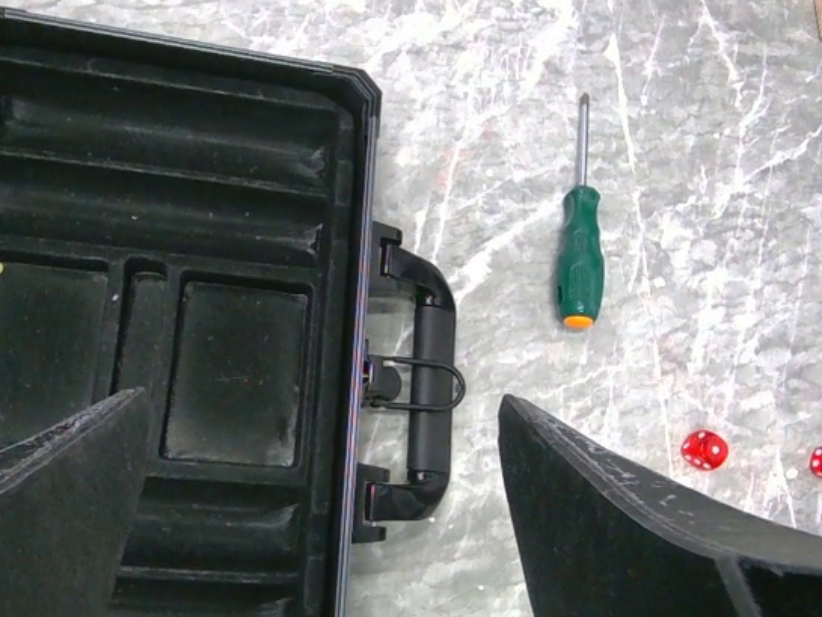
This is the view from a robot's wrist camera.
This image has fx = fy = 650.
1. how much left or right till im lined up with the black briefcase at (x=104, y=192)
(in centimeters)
12.4 left
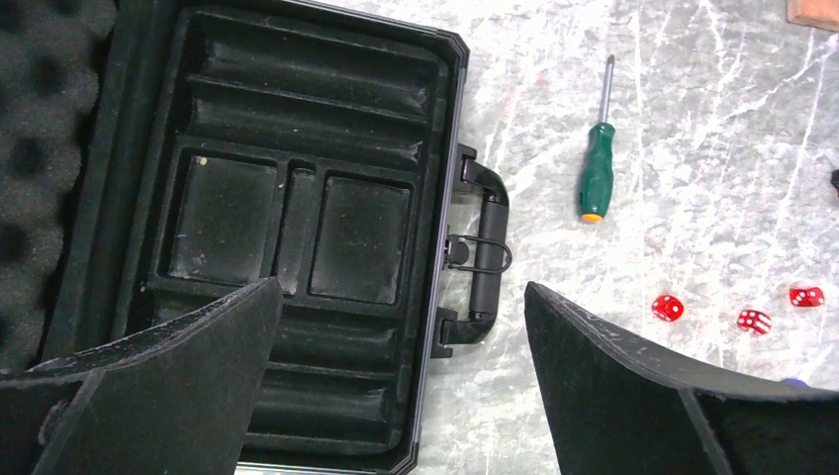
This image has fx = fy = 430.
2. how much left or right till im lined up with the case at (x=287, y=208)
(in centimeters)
9.4 left
